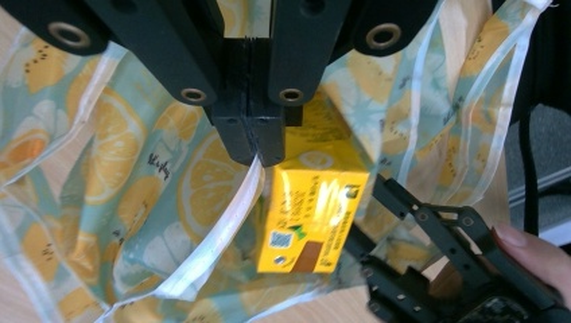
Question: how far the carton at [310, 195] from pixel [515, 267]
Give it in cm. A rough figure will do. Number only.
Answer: 12

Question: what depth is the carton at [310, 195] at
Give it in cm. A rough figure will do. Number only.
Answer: 13

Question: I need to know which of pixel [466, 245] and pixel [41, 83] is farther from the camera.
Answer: pixel [41, 83]

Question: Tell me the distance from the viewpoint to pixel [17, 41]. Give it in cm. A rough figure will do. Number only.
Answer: 18

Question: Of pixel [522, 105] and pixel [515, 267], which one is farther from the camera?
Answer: pixel [522, 105]

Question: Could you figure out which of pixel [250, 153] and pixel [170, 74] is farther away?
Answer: pixel [250, 153]

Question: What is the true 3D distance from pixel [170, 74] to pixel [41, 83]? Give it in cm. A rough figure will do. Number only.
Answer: 20

